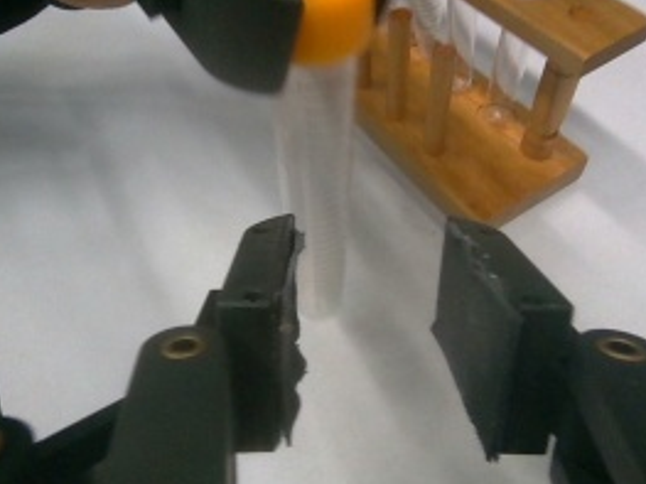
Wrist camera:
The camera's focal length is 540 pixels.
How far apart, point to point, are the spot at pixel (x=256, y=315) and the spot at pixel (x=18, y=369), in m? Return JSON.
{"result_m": 0.196}
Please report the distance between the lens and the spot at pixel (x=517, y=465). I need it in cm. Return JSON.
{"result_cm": 19.0}
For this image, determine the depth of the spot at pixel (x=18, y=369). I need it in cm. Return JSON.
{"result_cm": 22.3}
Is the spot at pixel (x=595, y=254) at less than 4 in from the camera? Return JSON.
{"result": false}
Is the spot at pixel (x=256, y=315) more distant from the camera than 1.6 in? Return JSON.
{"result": true}
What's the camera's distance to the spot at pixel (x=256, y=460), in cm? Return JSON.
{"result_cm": 19.6}
